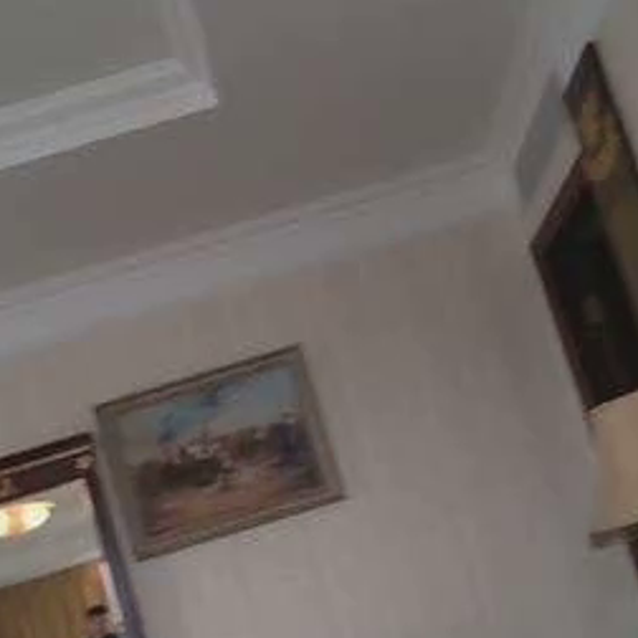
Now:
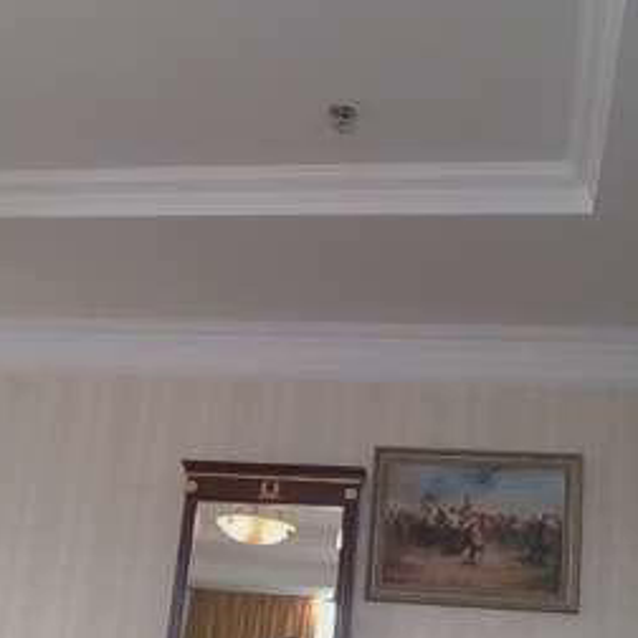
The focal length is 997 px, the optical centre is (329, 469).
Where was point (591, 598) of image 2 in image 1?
[353, 479]
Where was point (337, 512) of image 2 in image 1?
[79, 485]
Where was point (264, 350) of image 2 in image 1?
out of view
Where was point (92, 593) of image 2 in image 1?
out of view
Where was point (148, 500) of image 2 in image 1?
out of view
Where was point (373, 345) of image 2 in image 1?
[53, 302]
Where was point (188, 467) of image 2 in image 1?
out of view
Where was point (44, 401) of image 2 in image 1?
out of view
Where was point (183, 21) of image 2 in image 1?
out of view
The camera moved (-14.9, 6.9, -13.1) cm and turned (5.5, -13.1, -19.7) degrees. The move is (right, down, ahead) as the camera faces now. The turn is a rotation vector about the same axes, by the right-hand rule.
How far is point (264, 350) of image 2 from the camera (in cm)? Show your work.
Same point in image 1: out of view, so can't triangulate
Estimated depth ≈ 418.2 cm
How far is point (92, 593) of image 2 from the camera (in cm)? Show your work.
Same point in image 1: out of view, so can't triangulate
Estimated depth ≈ 405.6 cm
